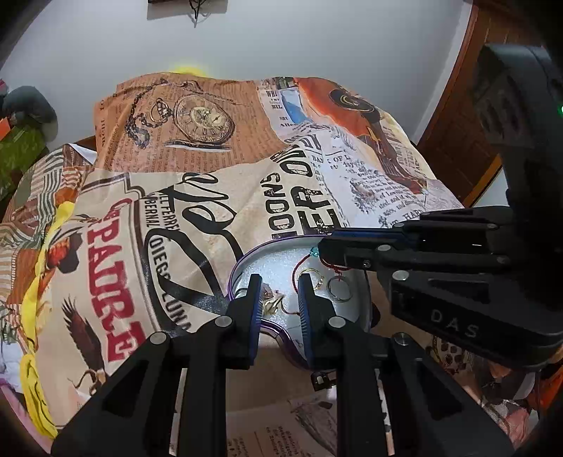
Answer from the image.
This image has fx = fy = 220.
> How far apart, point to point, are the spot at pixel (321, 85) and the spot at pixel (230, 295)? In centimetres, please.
Roughly 65.3 cm
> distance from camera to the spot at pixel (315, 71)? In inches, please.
Roughly 43.4 in
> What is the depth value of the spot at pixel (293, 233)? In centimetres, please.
Roughly 19.3 cm
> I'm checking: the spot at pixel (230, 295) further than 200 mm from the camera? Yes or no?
No
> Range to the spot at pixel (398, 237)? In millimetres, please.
Roughly 112 mm
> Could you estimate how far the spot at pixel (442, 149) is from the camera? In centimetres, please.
Roughly 150.5 cm
